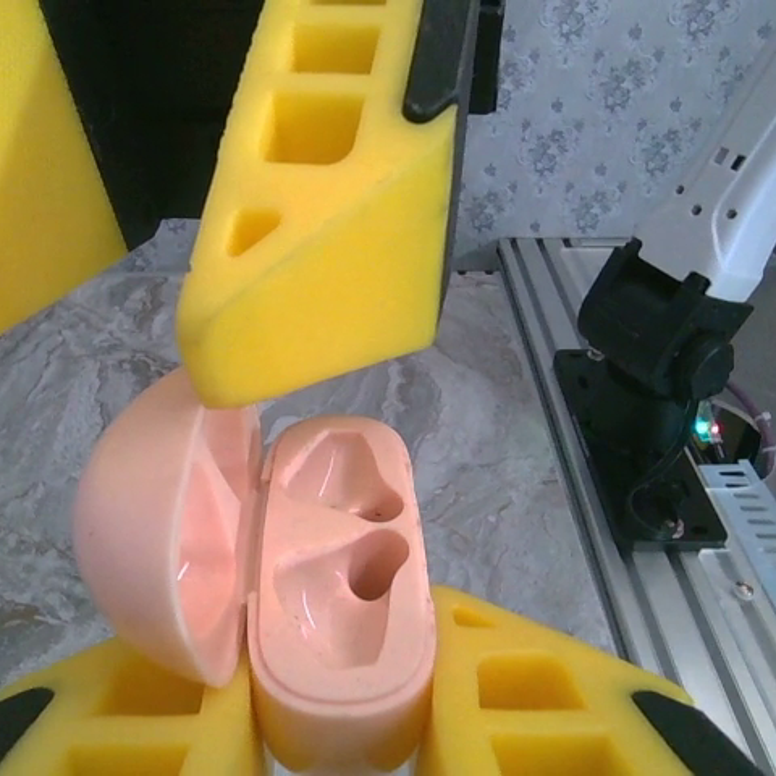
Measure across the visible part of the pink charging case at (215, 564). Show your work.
Real span ≈ 3.6 cm
Endpoints: (75, 528), (434, 621)
Apparent span = sqrt((434 - 75)^2 + (621 - 528)^2) = 371 px
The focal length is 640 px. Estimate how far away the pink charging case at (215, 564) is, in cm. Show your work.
Depth = focal length * real span / apparent span = 640 * 3.6 / 371 = 6.2 cm
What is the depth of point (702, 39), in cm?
55.6
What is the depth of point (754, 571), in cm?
39.0
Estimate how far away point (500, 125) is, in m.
0.614
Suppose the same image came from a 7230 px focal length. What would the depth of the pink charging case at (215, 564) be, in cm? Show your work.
Depth = focal length * real span / apparent span = 7230 * 3.6 / 371 = 70.2 cm
